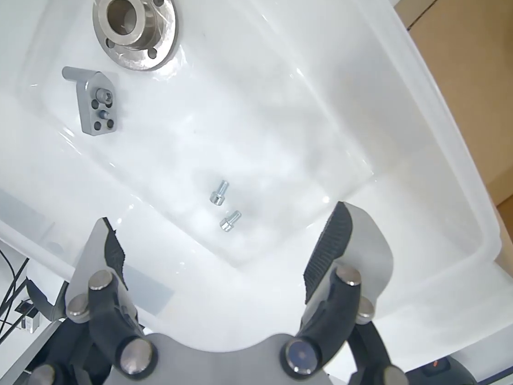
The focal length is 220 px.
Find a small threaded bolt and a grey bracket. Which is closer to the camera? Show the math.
Small threaded bolt: at (226, 223), depth ≈ 23.0 cm
Grey bracket: at (96, 94), depth ≈ 16.2 cm
Comparison: 16.2 < 23.0
Closer to the camera: grey bracket
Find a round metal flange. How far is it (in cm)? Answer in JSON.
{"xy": [135, 14], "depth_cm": 14.0}
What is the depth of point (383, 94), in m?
0.16
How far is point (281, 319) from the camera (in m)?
0.30
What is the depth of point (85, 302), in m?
0.08
